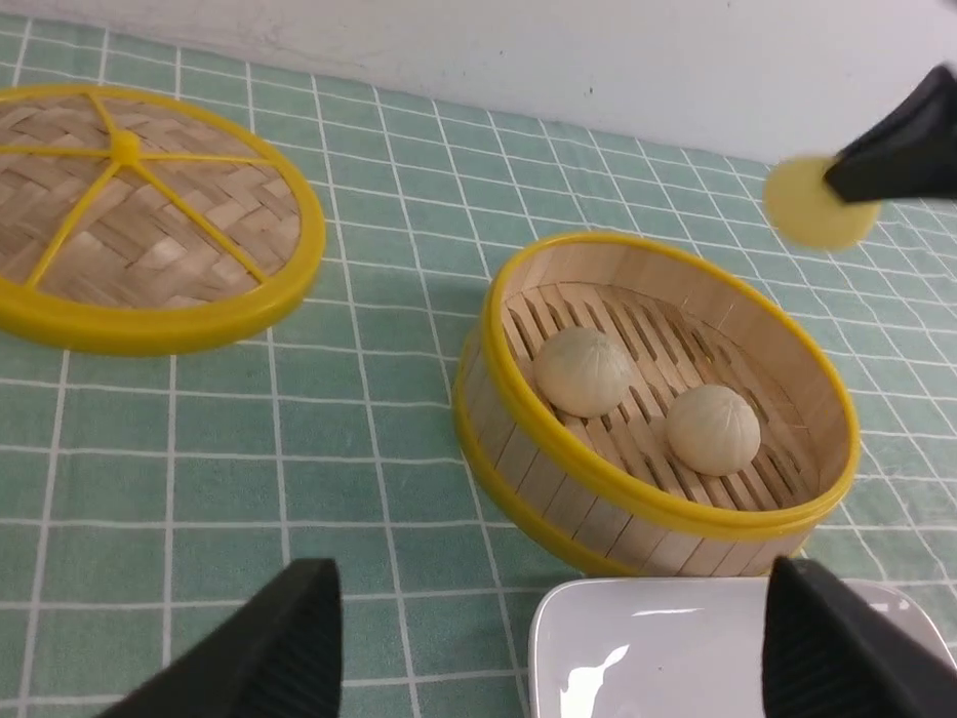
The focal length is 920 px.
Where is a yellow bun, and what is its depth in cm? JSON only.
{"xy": [814, 218], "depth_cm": 47.0}
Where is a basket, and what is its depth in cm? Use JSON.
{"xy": [586, 480], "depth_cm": 43.1}
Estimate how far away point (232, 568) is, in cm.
38.8
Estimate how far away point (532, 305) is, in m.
0.553
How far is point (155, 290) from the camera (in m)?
0.458
